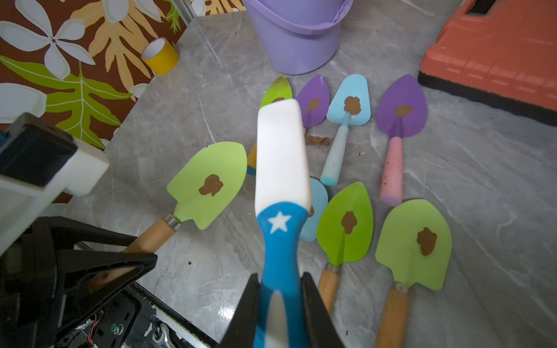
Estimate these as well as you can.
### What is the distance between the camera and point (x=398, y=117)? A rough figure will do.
approx. 316mm

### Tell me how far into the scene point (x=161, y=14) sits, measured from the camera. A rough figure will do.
approx. 638mm

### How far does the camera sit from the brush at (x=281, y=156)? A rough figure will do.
approx. 127mm

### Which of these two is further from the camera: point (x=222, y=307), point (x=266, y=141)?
point (x=222, y=307)

